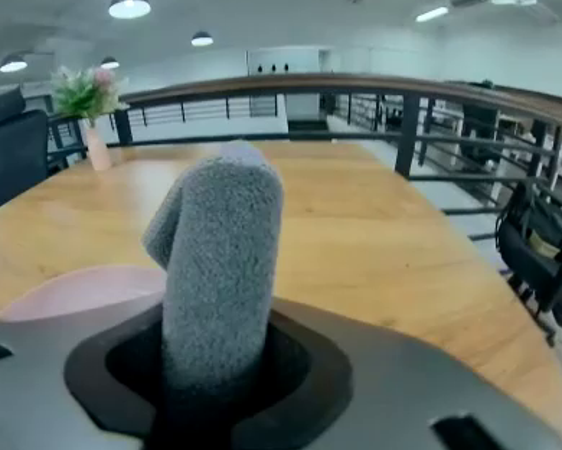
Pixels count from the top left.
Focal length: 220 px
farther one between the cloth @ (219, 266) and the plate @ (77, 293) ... the plate
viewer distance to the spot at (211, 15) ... 306.0 cm
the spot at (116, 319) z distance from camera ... 6.3 cm
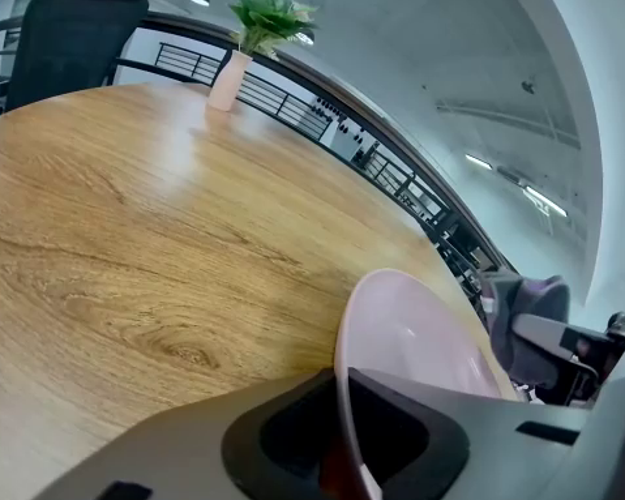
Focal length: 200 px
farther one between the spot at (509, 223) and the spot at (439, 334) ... the spot at (509, 223)
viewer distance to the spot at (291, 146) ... 45.5 cm
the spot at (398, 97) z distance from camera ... 401.5 cm
